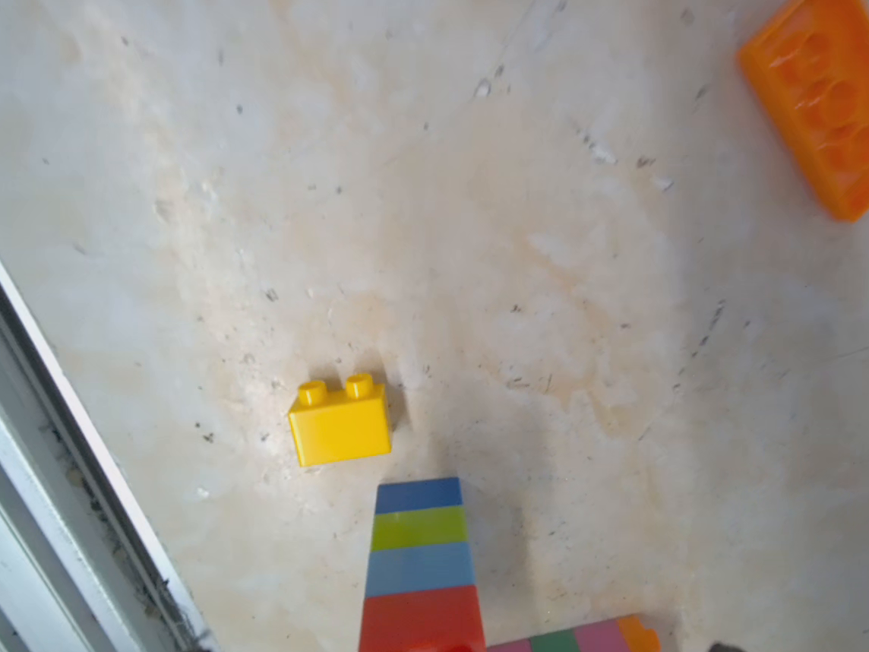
If a divider were set up midway between the loose yellow brick at (x=341, y=420) and the orange flat brick at (x=838, y=92), which compartment would the orange flat brick at (x=838, y=92) end up in, from the camera's view: left or right?
A) right B) left
Answer:
A)
Which side of the loose yellow brick at (x=341, y=420), left or right from the camera's view, can a gripper come in from sideways with no risk of bumping the orange flat brick at (x=838, y=92)?
A) left B) right
Answer:
A)
